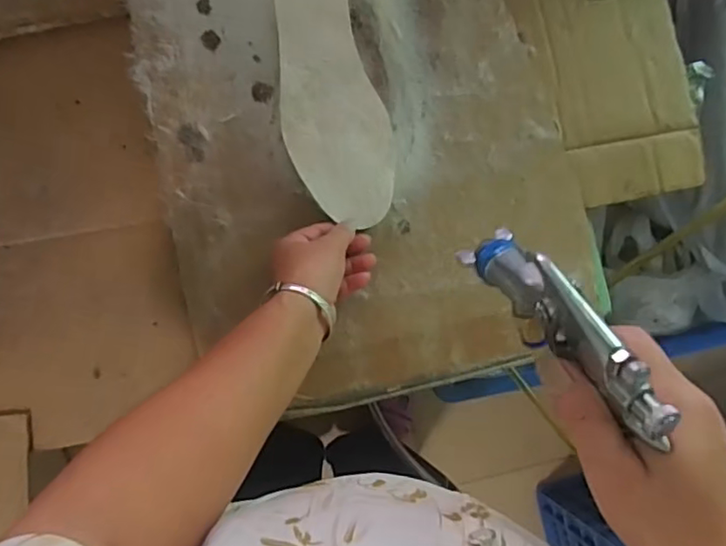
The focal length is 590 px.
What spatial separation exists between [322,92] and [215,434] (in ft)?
1.067

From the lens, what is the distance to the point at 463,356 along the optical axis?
557 millimetres

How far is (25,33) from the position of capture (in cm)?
52.9

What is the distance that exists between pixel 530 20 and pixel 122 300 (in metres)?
0.479

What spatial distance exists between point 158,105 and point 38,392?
0.920ft

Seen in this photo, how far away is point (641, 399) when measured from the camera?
253 mm

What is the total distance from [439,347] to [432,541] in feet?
0.946

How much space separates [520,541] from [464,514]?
1.15 inches

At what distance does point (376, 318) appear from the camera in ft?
1.801

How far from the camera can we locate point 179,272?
533mm

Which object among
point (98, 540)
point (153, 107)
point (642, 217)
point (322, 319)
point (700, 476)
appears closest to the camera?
point (700, 476)

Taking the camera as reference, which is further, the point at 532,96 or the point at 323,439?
the point at 323,439

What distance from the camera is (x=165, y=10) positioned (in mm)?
532

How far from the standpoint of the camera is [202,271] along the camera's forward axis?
53.3cm

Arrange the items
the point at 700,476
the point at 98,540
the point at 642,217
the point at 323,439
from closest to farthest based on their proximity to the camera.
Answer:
1. the point at 700,476
2. the point at 98,540
3. the point at 642,217
4. the point at 323,439

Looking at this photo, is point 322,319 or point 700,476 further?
point 322,319

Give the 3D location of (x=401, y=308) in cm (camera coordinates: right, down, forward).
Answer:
(3.5, 3.2, 55.2)

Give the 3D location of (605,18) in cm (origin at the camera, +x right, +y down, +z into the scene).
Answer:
(24.2, -25.5, 59.5)

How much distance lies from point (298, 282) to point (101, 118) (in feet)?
0.856

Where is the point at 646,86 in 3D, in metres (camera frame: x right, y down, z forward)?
(0.280, -0.185, 0.591)

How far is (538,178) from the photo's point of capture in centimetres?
56.6

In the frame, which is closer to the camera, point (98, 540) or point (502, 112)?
point (98, 540)

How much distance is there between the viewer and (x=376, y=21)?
1.814ft
